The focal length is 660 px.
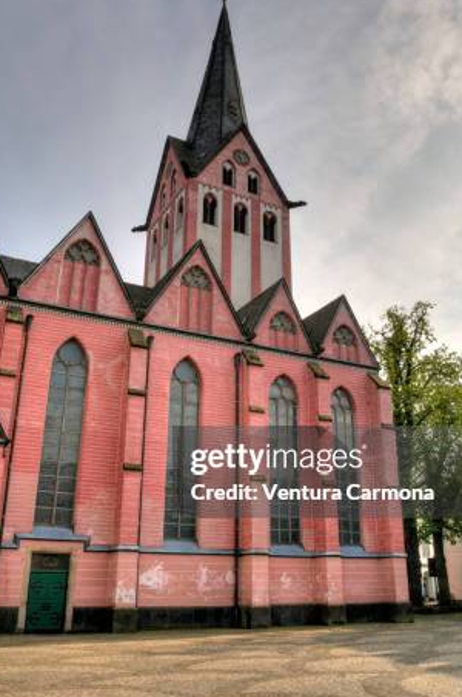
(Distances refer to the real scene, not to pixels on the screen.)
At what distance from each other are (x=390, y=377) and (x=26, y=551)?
2431 cm

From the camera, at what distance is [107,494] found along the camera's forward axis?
87.1 ft

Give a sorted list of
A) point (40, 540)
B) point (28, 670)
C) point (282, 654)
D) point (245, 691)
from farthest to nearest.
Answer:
1. point (40, 540)
2. point (282, 654)
3. point (28, 670)
4. point (245, 691)

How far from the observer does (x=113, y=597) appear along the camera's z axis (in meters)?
24.8

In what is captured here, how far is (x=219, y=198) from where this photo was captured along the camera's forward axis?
133ft

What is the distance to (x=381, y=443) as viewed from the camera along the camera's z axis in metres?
33.6

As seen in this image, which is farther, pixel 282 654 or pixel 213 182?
pixel 213 182

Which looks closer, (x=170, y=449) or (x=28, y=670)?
(x=28, y=670)

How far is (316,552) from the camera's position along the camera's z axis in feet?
98.6

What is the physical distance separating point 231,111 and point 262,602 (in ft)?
107

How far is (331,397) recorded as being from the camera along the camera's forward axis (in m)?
33.7

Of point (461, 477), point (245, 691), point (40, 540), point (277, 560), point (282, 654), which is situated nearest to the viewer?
point (245, 691)

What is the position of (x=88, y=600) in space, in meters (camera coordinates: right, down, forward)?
(-5.28, 9.33, 25.25)

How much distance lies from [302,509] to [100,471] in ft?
31.7

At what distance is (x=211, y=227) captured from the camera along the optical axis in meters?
39.6

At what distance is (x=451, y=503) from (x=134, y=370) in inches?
921

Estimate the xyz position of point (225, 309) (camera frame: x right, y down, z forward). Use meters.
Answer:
(-0.26, -1.91, 31.91)

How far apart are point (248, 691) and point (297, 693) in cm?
82

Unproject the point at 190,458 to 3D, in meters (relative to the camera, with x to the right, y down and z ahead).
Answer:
(-1.73, 4.67, 28.58)

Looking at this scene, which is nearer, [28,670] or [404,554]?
[28,670]

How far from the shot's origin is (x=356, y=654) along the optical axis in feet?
55.1

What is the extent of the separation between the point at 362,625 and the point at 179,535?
8.90 metres

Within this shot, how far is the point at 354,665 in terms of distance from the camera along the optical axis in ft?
47.9
